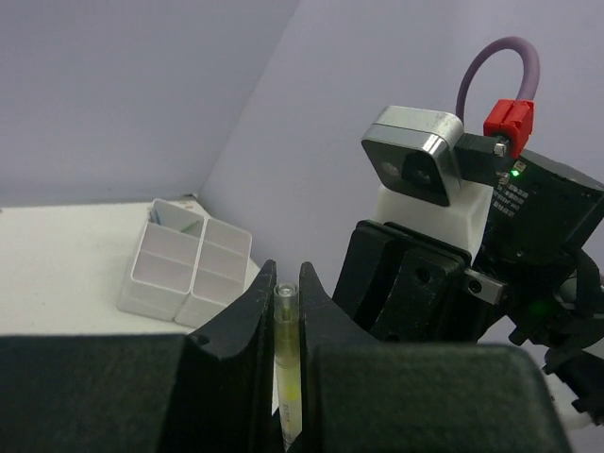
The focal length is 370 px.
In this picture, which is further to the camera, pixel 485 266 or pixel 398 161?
pixel 485 266

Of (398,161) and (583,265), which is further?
(583,265)

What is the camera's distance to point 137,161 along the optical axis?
80.7cm

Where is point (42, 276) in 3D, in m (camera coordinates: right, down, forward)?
(-0.401, 0.071, 0.551)

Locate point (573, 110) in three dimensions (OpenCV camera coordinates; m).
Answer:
(0.442, -0.197, 0.605)

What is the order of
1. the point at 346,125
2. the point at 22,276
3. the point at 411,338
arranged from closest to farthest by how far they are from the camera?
the point at 411,338 < the point at 22,276 < the point at 346,125

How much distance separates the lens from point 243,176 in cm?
97.9

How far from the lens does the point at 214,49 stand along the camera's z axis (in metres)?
0.75

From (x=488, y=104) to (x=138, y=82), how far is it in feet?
2.09

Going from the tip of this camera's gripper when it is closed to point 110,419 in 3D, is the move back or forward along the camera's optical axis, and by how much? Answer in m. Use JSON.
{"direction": "back", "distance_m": 0.114}

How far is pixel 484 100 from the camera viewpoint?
0.64 m

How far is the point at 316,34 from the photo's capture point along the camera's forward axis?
0.84m

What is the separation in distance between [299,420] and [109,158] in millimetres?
756

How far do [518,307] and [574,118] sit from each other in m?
0.52

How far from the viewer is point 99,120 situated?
0.68 metres

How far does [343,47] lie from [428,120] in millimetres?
744

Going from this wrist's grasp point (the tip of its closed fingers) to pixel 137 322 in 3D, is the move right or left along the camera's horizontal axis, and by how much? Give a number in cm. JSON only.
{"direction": "left", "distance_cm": 26.3}

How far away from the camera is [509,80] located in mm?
621

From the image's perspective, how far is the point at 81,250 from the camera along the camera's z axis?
63.0cm

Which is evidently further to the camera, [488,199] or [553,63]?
[553,63]

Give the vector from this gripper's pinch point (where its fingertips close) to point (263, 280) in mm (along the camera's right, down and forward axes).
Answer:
(-7, -7, -25)

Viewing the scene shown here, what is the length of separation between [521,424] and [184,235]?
65.0cm

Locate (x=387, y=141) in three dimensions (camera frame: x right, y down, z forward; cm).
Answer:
(3.5, -3.9, 16.2)

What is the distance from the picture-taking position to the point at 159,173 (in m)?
0.88

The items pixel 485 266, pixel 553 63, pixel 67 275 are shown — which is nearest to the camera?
pixel 485 266

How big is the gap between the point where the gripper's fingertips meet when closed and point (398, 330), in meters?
0.06

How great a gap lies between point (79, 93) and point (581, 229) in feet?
2.35
